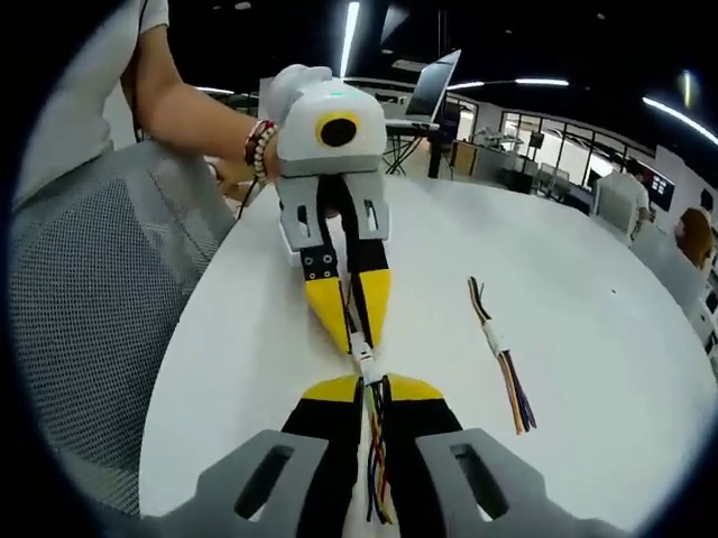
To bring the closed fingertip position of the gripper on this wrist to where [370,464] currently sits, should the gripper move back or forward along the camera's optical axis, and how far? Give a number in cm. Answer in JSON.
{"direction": "back", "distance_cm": 3.5}

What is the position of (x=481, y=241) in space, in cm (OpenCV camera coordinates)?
(16.5, -4.5, 31.4)

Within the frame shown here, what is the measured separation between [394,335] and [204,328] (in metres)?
0.153

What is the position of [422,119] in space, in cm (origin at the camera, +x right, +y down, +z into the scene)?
(15.1, -42.5, 54.5)

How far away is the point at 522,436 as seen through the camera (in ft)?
0.336

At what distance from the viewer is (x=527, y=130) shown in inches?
163.50

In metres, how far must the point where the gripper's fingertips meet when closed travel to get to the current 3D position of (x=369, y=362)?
0.012

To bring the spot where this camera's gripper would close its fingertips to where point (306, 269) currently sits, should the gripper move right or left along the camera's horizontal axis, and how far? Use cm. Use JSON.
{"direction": "left", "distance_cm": 4.9}

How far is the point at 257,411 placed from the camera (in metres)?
0.113

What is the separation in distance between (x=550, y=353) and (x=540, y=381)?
3.7 cm

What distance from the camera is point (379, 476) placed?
3.34 inches

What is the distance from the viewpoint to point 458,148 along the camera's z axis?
4409 millimetres

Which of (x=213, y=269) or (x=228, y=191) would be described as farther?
(x=228, y=191)

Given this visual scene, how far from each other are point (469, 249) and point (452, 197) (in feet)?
0.771

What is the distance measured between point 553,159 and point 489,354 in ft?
20.451

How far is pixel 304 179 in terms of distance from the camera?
16.4 centimetres

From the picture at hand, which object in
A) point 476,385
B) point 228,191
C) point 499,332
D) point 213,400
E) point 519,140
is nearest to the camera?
point 213,400

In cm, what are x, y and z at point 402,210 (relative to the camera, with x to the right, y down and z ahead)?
(5.7, -10.4, 38.3)

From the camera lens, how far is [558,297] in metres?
0.221

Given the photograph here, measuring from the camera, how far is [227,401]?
0.373 ft

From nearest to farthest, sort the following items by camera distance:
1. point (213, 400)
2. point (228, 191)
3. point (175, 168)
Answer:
point (213, 400)
point (175, 168)
point (228, 191)

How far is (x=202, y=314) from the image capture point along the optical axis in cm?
16.7

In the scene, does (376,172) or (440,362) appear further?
(376,172)

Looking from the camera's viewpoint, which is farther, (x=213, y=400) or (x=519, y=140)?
(x=519, y=140)

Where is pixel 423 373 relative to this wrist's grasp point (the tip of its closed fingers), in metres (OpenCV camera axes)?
(0.026, 0.013, 0.019)

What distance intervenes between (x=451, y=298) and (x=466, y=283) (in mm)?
35
